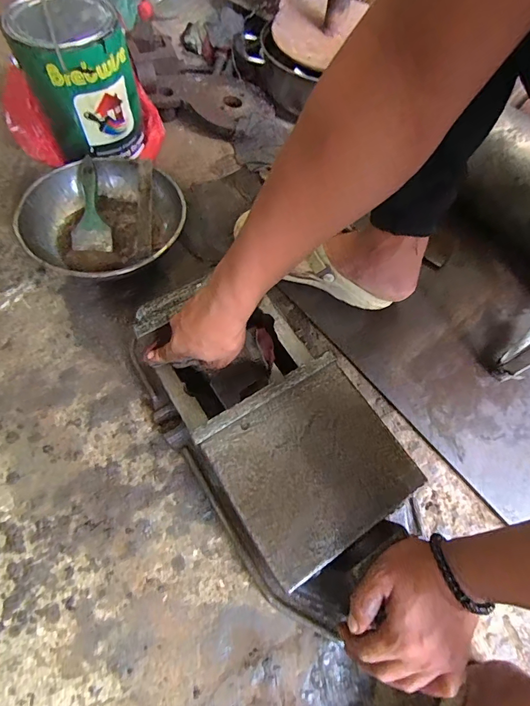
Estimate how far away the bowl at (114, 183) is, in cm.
62.1
